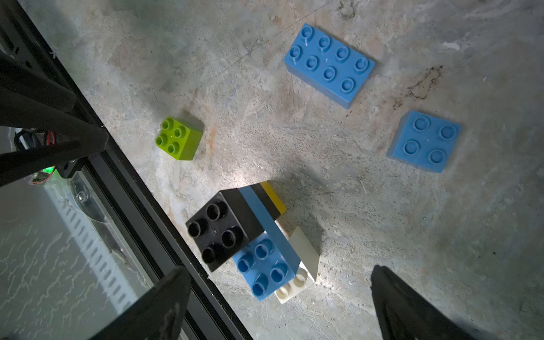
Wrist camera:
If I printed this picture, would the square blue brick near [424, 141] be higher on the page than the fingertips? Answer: Yes
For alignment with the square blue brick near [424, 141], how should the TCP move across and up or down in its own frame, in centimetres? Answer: Right 9.9 cm and up 4.5 cm
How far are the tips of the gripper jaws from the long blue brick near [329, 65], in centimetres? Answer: Roughly 13.7 cm
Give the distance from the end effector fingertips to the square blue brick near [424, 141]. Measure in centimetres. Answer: Roughly 12.5 cm
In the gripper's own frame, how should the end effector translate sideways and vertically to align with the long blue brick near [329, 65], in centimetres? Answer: Right 3.8 cm and up 8.8 cm
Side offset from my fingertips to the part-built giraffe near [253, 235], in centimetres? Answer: Left 1.5 cm
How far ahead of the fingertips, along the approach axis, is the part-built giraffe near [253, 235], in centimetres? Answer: Roughly 2.3 cm
